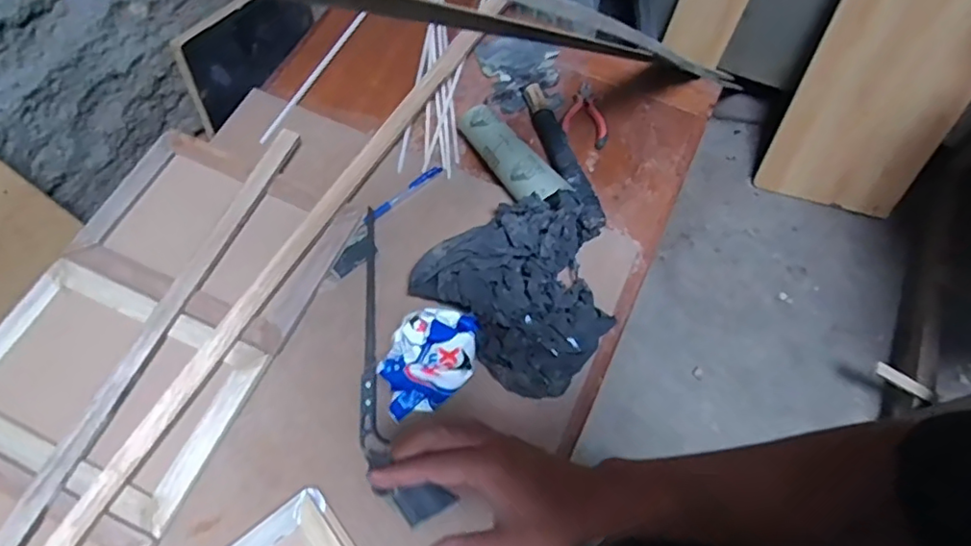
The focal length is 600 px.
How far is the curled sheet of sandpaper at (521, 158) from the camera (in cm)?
78.0
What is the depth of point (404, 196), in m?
0.773
